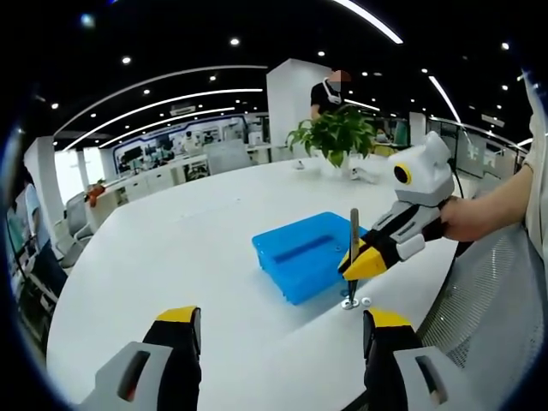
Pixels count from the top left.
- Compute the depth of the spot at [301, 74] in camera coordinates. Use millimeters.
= 2233
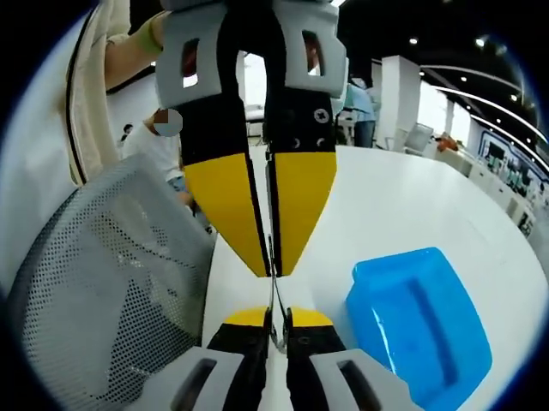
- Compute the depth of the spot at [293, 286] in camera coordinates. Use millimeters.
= 182
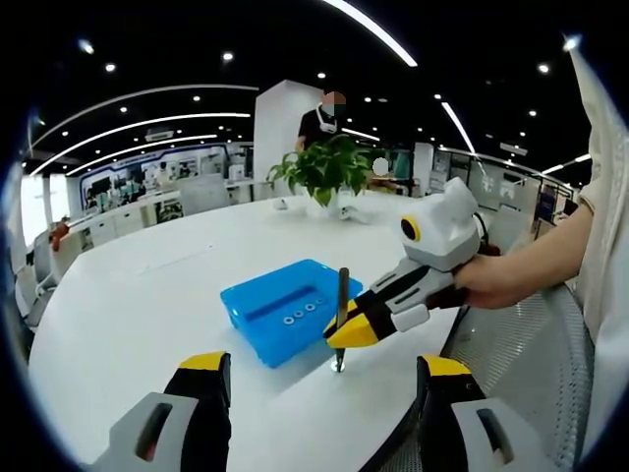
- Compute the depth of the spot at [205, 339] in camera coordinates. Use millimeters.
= 235
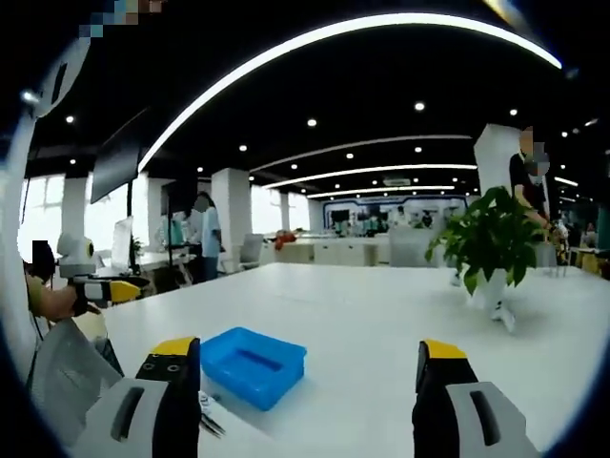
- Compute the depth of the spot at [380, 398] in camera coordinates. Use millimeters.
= 213
